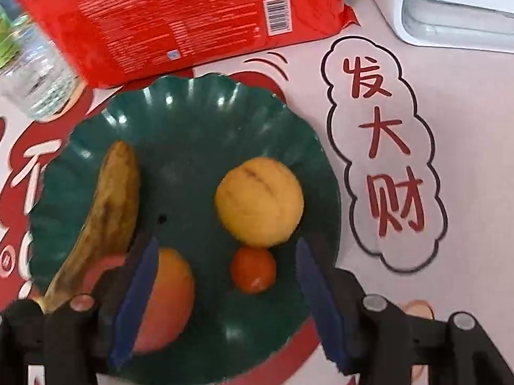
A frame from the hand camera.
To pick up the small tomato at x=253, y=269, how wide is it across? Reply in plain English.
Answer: In reality, the small tomato at x=253, y=269 is 0.03 metres wide.
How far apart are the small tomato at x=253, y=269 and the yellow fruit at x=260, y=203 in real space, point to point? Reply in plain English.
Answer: As the crow flies, the small tomato at x=253, y=269 to the yellow fruit at x=260, y=203 is 0.04 metres.
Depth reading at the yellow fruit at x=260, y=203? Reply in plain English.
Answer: The camera depth at the yellow fruit at x=260, y=203 is 0.17 metres.
